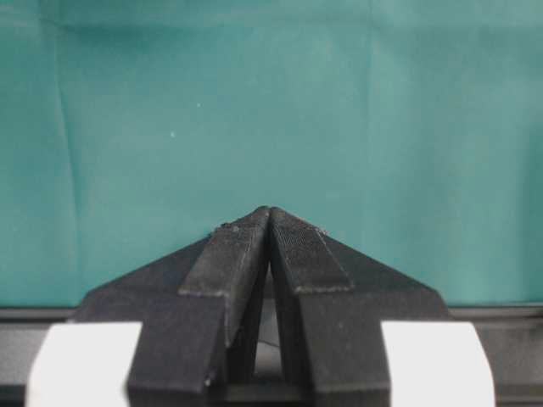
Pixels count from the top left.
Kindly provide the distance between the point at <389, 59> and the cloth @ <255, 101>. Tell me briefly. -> The direct distance between the point at <389, 59> and the cloth @ <255, 101> works out to 112 millimetres.
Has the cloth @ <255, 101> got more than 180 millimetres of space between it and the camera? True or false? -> True.
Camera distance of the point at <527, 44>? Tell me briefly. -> The distance from the camera to the point at <527, 44> is 432 millimetres.
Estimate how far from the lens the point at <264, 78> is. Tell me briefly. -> The camera sees the point at <264, 78> at a depth of 433 millimetres.
